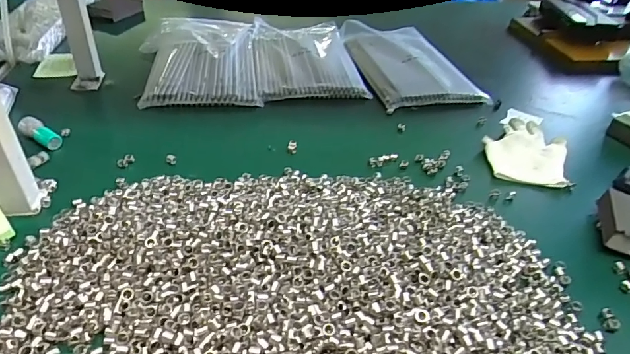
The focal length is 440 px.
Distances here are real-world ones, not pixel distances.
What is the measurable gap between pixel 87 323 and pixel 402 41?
0.801 m

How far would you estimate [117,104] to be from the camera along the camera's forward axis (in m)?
0.705

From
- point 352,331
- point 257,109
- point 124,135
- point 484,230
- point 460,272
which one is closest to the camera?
point 352,331

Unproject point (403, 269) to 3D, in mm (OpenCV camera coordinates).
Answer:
(83, 87, 415)

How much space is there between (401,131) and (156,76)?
0.411 meters

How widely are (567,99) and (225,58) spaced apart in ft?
2.136

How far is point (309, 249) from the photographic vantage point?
42.1 cm

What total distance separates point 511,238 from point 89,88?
2.182 ft

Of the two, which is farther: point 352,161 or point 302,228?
point 352,161

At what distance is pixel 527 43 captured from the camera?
3.358ft

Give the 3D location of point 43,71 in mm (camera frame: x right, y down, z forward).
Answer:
(-471, -183, 768)

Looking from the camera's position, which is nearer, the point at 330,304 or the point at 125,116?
the point at 330,304

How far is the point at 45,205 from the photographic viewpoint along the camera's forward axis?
1.619ft

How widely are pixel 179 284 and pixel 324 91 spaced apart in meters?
0.440

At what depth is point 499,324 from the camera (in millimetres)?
380

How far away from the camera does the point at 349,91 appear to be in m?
0.747

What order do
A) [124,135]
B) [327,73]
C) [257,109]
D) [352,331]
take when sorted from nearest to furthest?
[352,331], [124,135], [257,109], [327,73]

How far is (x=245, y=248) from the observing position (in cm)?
41.4

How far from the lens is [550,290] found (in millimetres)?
423

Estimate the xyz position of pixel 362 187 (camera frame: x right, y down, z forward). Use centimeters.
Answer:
(5.8, 1.3, 53.6)

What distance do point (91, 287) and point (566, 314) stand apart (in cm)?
42.8

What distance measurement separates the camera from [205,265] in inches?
15.83

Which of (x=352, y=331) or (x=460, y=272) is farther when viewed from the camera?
(x=460, y=272)
